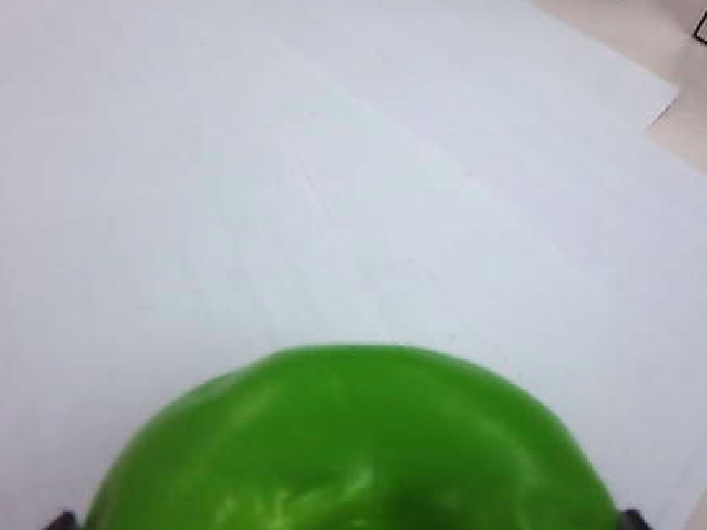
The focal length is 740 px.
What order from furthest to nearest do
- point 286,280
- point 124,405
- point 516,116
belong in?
point 516,116 > point 286,280 > point 124,405

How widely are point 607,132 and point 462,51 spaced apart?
5.8 cm

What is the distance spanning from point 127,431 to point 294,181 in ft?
0.266

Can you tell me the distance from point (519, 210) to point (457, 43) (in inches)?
2.99

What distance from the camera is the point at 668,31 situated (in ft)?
0.918

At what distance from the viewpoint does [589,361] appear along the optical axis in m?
0.187

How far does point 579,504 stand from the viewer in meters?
0.093

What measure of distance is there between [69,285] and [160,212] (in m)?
0.029

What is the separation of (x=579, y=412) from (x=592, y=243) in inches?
2.18

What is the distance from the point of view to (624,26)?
277 mm

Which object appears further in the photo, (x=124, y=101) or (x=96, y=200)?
(x=124, y=101)

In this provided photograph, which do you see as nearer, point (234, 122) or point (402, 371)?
point (402, 371)

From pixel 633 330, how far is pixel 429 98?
9.8cm

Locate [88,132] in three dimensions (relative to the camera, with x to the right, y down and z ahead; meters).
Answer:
(-0.072, -0.037, 0.210)

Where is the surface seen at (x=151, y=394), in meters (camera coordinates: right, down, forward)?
(-0.044, 0.028, 0.168)

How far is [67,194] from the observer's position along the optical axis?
0.197 metres

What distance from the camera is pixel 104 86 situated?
220mm

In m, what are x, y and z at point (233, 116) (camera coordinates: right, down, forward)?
(-0.035, -0.044, 0.221)

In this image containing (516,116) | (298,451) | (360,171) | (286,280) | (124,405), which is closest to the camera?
(298,451)

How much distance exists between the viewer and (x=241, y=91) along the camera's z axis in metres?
0.227

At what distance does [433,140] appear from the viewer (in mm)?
226

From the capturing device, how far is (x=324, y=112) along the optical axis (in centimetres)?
22.7

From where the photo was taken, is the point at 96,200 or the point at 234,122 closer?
the point at 96,200
